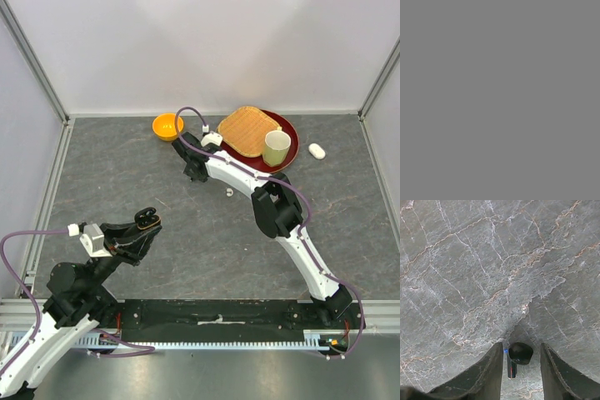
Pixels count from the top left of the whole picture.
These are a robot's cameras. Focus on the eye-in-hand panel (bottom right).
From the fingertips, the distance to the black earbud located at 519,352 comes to 0.3 centimeters.
